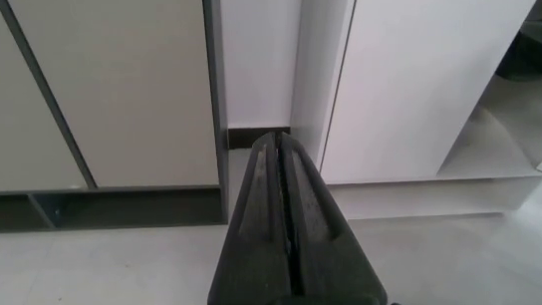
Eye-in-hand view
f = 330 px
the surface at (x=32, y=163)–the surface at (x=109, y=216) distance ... 8.2 in.
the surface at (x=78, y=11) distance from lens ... 15.8 in.
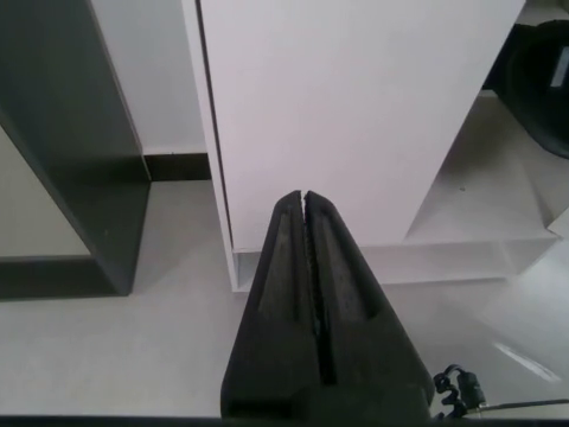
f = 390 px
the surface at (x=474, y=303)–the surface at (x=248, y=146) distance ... 20.2 in.
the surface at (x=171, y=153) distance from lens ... 29.7 in.
